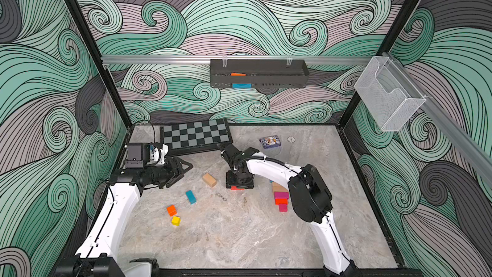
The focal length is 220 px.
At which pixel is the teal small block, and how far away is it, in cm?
(192, 199), 94.0 cm
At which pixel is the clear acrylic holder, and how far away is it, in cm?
(387, 93), 79.5 cm
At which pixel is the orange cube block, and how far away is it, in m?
(171, 210), 0.896 m
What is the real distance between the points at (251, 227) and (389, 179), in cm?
60.8
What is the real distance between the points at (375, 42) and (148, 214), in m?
1.176
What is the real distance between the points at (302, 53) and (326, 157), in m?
0.507
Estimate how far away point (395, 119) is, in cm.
78.7
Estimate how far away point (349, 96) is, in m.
1.147
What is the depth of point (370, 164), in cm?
104.9
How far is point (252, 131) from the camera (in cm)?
121.3
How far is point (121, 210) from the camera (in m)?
0.483
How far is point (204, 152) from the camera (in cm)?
111.0
